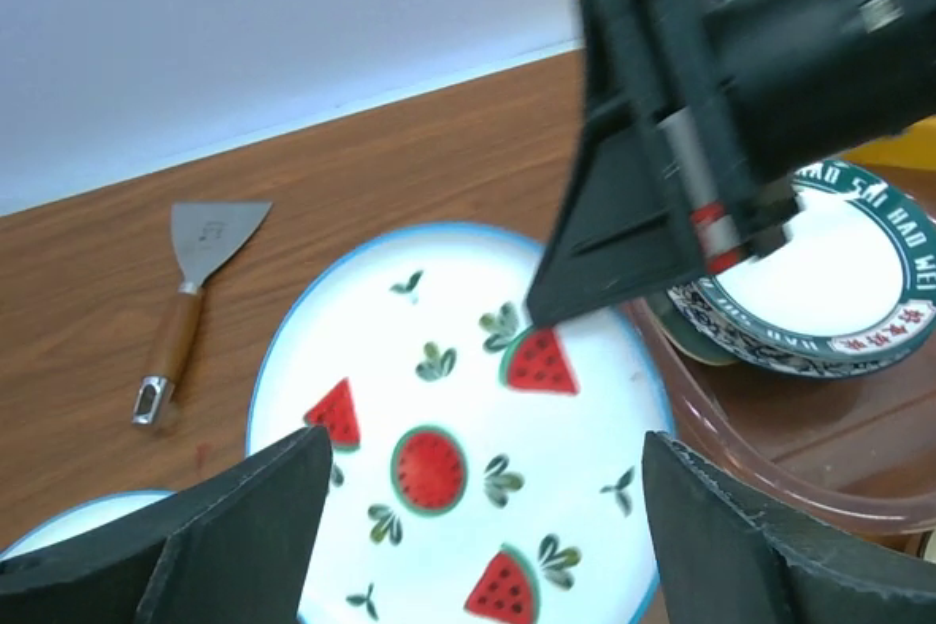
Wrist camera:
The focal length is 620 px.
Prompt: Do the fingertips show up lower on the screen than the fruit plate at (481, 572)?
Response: No

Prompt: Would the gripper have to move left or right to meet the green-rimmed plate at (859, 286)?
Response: Right

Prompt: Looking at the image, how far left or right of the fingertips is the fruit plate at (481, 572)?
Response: Left: 7 millimetres

